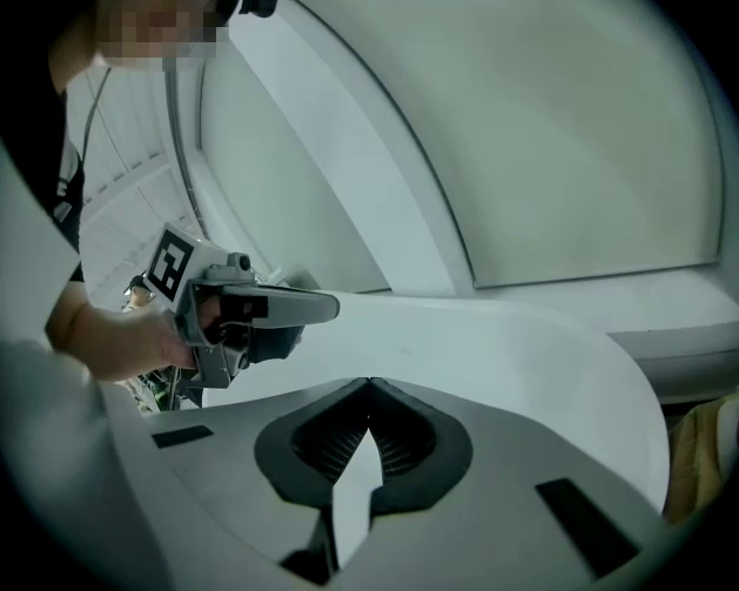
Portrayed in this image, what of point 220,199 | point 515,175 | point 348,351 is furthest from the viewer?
point 220,199

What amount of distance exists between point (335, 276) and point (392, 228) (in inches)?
27.61

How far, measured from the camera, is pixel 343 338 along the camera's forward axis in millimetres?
811

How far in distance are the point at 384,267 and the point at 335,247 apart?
1.443ft

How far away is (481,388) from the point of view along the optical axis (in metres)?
0.44

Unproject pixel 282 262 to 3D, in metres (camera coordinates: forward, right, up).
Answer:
(1.481, -0.780, 0.294)

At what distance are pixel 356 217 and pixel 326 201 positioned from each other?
33.9 centimetres

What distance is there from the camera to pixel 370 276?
0.85 meters

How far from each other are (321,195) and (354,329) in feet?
1.96

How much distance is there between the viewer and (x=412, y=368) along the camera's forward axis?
61.2 cm

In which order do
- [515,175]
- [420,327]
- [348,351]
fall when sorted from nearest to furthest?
[515,175], [420,327], [348,351]

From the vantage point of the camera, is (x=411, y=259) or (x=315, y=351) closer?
(x=411, y=259)

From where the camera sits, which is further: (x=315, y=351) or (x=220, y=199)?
(x=220, y=199)

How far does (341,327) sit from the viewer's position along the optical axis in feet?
2.59

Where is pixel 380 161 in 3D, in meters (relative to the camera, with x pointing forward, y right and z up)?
(0.319, 0.022, 0.281)

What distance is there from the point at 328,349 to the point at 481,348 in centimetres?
70.1

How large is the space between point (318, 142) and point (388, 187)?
22.9 cm

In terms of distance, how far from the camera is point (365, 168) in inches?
13.65

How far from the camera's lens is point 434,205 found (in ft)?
1.25

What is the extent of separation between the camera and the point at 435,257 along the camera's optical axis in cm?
39.8

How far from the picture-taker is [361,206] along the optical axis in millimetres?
427

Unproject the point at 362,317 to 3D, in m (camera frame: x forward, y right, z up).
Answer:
(0.671, -0.027, -0.085)

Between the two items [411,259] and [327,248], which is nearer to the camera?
[411,259]
